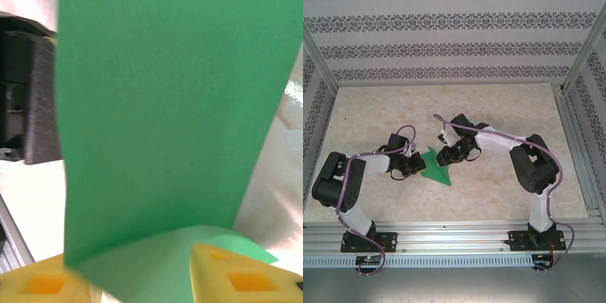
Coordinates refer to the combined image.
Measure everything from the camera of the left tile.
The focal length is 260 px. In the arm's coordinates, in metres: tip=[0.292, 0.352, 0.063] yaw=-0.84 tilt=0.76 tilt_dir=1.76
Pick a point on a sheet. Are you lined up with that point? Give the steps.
Sheet: at (166, 117)
Spot straight below the gripper: (211, 218)
Gap right in the picture ≈ 0.005 m (as if seen from straight overhead; perspective puts the point's pixel left of the landing spot)
Gap up in the picture ≈ 0.051 m
Picture right, in the arm's axes = (cos(yaw), sin(yaw)) = (cos(-0.84), sin(-0.84)) = (0.667, -0.745)
Picture up, in the arm's axes = (-sin(yaw), cos(yaw)) = (0.745, 0.667)
Move = gap right * picture right + gap up * picture up = 0.005 * (0.667, -0.745) + 0.051 * (0.745, 0.667) = (0.041, 0.030) m
New position = tip + move = (0.292, 0.352) + (0.041, 0.030) = (0.333, 0.382) m
Distance to move = sqrt(0.041^2 + 0.030^2) = 0.051 m
Lined up (within 0.02 m)? 0.051 >= 0.02, so no
